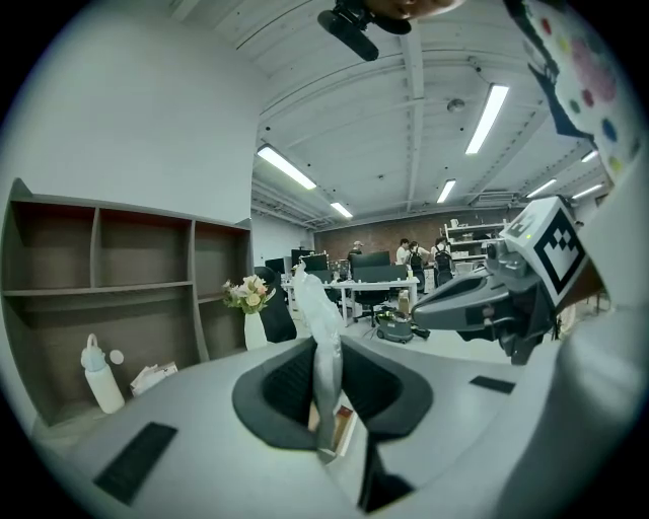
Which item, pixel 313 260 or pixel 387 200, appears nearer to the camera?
pixel 313 260

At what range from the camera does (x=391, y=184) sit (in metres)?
3.265

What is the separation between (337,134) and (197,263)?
230.1 centimetres

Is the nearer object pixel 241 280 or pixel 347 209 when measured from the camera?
pixel 241 280

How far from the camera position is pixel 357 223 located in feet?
16.522

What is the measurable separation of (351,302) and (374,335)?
37.65 inches

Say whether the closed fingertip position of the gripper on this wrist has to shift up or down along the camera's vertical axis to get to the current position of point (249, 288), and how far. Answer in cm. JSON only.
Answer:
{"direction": "down", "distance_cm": 3.9}

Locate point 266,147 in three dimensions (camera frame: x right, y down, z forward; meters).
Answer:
(-0.649, -1.275, 1.437)

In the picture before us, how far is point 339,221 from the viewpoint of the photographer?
5.128 metres

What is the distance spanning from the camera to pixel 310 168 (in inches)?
102.05

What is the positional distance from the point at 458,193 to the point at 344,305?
15.030ft

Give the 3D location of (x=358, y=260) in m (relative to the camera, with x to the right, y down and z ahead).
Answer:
(0.578, 0.001, 2.493)

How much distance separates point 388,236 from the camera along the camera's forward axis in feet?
15.548

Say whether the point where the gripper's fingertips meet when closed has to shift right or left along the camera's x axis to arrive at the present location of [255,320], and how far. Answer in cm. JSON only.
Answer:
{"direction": "left", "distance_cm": 24.3}

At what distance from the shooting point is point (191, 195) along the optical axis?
48.9 centimetres

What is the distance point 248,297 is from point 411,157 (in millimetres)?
3069

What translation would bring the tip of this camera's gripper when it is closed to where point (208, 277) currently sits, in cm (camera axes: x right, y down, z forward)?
(-49.4, 2.0, 44.3)

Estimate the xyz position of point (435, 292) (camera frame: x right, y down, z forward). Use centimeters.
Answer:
(13.1, 3.8, 15.4)

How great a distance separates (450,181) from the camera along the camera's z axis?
232.1 cm

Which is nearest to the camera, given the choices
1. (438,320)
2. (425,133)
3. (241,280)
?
(438,320)

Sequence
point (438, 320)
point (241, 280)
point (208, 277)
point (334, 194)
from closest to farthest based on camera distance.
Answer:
point (438, 320), point (208, 277), point (241, 280), point (334, 194)

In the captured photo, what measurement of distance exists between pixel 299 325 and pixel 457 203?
19.042 feet

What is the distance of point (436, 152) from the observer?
1.985 m

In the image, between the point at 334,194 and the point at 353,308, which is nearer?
the point at 353,308

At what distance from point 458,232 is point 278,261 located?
5.168 m

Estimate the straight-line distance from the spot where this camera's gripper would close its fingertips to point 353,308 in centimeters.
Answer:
294.8

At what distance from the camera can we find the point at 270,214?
408.6 cm
